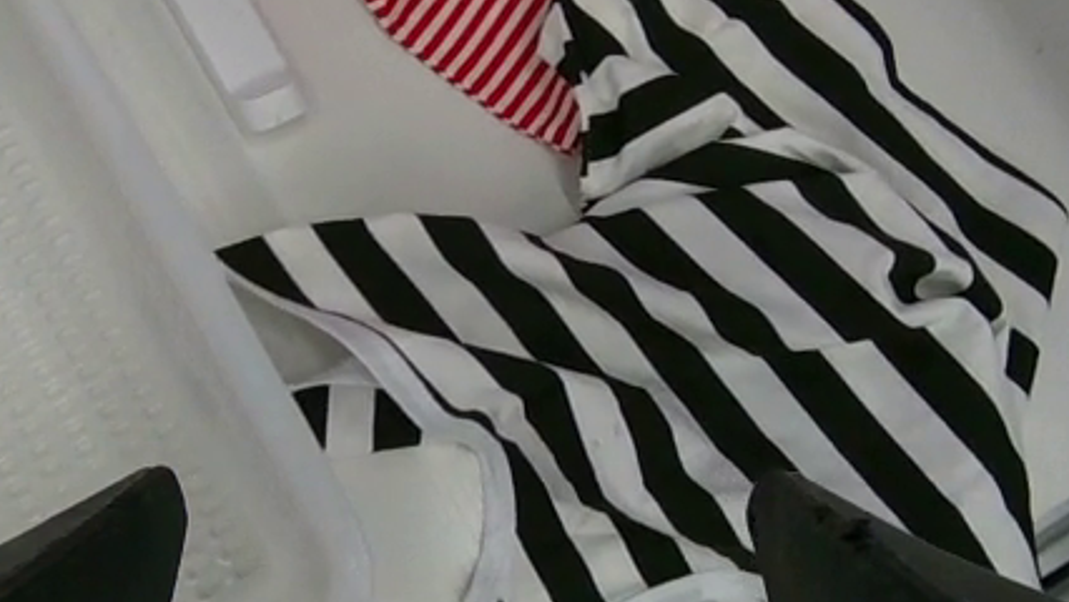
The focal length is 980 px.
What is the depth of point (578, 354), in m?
0.400
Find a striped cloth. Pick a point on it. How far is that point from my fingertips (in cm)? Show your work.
Where the fingertips would meet: at (475, 497), depth ≈ 14.9 cm
Striped cloth: at (799, 279), depth ≈ 38.0 cm
Forward = object depth − fingertip depth = 38.0 − 14.9 = 23.1 cm
Right of the fingertips ≈ 12.3 cm
Down from the fingertips ≈ -5.5 cm
Straight-line distance = √(forward² + right² + down²) = √(23.1² + 12.3² + (-5.5)²) = 26.7 cm
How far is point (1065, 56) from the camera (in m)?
0.472
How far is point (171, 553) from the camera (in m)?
0.145
